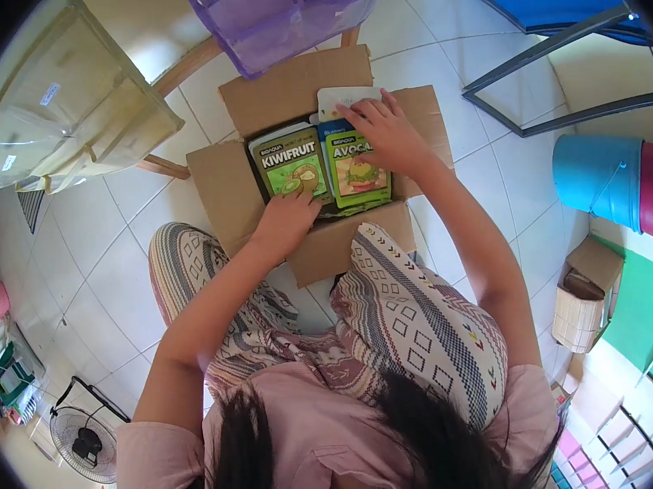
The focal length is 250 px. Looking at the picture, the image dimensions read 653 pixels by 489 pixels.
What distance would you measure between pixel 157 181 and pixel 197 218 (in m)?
0.145

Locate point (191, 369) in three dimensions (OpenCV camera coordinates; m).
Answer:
(-0.178, 0.161, 0.264)

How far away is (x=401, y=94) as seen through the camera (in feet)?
1.174

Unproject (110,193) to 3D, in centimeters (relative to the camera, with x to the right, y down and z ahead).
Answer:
(-55.2, -13.5, 45.1)

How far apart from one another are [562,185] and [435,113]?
0.708 metres

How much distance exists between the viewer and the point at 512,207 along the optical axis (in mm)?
580

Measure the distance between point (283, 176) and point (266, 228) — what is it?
0.114 metres

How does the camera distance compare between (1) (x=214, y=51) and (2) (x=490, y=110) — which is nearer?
(1) (x=214, y=51)

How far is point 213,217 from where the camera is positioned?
0.354 meters

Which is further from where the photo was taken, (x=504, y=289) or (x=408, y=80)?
(x=408, y=80)

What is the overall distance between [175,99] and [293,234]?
0.440m

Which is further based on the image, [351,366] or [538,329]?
[538,329]

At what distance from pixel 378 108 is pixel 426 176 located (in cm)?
12.6

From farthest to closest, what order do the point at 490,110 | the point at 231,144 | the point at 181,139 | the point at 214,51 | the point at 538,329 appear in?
the point at 538,329
the point at 490,110
the point at 181,139
the point at 231,144
the point at 214,51

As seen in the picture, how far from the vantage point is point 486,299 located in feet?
0.914

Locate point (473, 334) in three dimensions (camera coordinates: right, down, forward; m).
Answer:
(0.124, 0.076, 0.176)

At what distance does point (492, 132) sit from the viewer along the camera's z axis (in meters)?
0.512

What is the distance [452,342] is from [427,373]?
34 mm

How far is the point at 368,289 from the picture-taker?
39.4cm

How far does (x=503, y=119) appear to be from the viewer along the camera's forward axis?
1.656ft

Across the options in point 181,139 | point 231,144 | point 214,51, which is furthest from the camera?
point 181,139

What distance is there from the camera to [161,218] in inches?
19.78

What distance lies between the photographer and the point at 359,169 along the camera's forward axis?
1.449 feet
